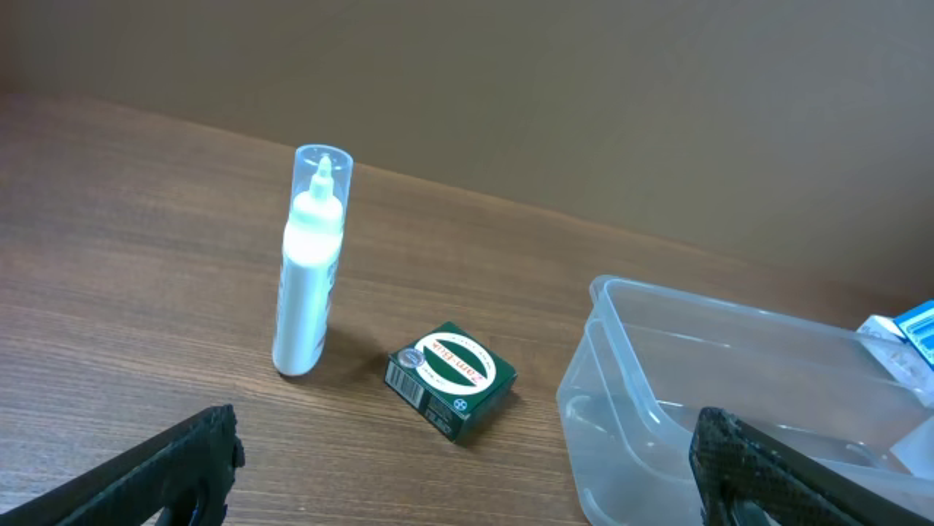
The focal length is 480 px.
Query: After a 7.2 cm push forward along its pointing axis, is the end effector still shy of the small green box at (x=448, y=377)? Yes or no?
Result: yes
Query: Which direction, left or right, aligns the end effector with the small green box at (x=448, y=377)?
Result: left
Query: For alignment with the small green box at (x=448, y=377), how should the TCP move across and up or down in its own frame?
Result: 1.2 cm left, 12.2 cm down
